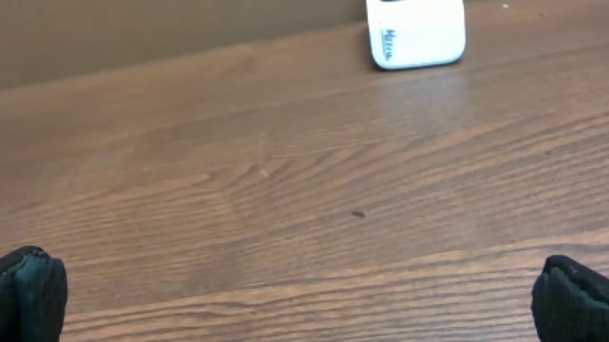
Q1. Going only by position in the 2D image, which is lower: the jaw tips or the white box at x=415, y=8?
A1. The jaw tips.

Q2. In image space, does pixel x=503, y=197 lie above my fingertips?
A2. Yes.

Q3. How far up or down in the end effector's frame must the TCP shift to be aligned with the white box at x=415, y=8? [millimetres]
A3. Down: 55 mm.

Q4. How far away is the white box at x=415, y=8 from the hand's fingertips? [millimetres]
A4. 412 mm.

